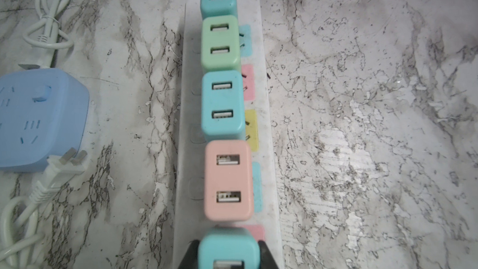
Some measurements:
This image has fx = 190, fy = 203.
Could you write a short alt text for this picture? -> A row of pastel blocks with USB-style slots lines a pale strip, with a corded box off to the left.
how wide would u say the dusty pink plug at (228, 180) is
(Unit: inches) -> The breadth of the dusty pink plug at (228, 180) is about 1.0 inches.
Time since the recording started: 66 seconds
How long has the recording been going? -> 66 seconds
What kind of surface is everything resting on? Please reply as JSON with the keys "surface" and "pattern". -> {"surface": "tabletop or counter", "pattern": "grey and white marble-like veining"}
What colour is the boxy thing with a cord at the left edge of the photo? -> Light blue
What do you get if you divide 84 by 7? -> Dividing 84 by 7 gives 12.
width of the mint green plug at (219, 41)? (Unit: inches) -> In reality, the mint green plug at (219, 41) is 1.0 inches wide.
